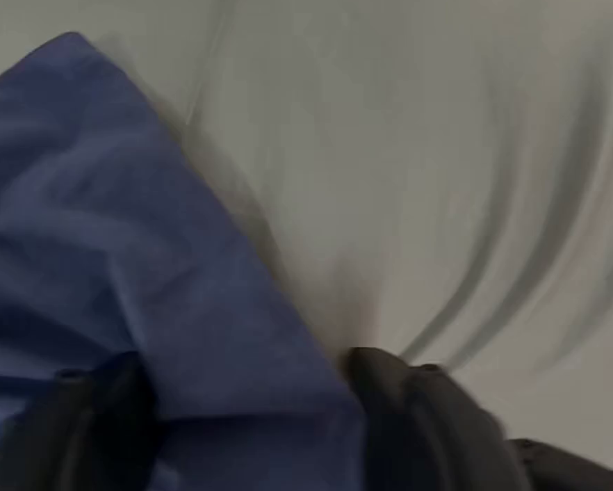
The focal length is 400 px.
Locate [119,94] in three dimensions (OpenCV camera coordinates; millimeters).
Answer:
(-66, -53, 122)

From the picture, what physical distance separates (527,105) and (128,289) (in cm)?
16.2

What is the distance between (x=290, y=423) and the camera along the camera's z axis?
107mm

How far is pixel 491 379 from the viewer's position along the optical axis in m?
0.110

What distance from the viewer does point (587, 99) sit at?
5.85 inches

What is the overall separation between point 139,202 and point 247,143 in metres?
0.039

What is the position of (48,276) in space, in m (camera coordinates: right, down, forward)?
(-0.083, 0.012, 0.111)

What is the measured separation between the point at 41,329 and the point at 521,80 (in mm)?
207

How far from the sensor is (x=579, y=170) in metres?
0.136

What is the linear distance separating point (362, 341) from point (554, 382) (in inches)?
2.74

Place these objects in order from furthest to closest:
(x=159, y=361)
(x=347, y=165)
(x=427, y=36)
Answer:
(x=427, y=36) → (x=347, y=165) → (x=159, y=361)

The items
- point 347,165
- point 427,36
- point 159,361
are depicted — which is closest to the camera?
point 159,361

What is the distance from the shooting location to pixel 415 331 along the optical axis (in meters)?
0.111

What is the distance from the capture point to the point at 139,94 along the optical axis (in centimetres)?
12.2

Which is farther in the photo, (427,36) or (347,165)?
(427,36)

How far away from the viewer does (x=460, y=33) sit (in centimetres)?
14.8

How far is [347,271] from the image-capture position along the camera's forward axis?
0.113 m

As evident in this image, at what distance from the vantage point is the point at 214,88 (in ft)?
0.410

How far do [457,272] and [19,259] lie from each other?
0.466ft

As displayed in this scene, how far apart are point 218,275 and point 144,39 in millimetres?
95

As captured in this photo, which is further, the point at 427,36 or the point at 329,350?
the point at 427,36

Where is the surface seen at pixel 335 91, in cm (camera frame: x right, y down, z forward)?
(1.1, -5.3, 13.0)
